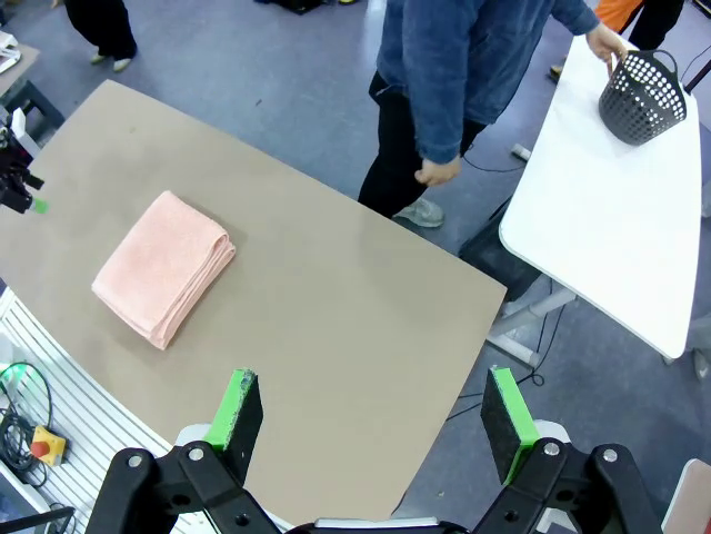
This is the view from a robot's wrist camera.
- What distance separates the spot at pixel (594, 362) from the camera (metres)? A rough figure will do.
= 1.62
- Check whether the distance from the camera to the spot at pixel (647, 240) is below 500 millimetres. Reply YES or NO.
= NO.
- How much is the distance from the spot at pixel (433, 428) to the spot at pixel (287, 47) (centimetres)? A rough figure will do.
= 224
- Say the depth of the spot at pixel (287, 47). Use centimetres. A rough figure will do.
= 211
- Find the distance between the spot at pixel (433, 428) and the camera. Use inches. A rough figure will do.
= 27
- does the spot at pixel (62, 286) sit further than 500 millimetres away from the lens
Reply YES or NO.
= YES.
